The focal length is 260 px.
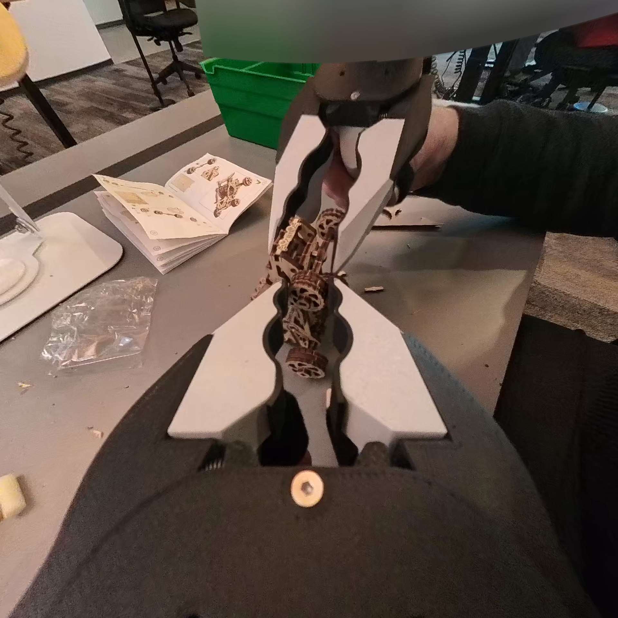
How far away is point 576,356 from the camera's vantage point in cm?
21.8

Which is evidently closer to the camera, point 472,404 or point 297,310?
point 472,404

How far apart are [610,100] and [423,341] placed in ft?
11.739

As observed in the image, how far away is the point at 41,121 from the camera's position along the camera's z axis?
7.975 ft

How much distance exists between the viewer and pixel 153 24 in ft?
7.363

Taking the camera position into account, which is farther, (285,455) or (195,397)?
(285,455)

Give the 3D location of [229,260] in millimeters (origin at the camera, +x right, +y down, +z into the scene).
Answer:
(-90, -55, 294)

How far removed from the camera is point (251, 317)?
0.102 meters

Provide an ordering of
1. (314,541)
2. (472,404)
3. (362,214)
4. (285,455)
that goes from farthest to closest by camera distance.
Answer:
(285,455) → (362,214) → (472,404) → (314,541)

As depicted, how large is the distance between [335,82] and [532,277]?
0.254 m

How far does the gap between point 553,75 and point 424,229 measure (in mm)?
2023

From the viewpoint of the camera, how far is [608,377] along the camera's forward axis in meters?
0.203

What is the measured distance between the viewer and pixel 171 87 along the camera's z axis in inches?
110.62

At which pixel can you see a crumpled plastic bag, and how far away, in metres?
(100,321), 0.237 metres

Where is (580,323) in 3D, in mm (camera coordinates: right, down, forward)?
(1035, 55, 987)

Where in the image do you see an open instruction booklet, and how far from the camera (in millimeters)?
(180,214), 309 millimeters

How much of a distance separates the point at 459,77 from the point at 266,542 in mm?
3527

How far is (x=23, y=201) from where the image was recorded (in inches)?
15.21

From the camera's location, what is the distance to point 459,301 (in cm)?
24.8

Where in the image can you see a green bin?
(254, 100)
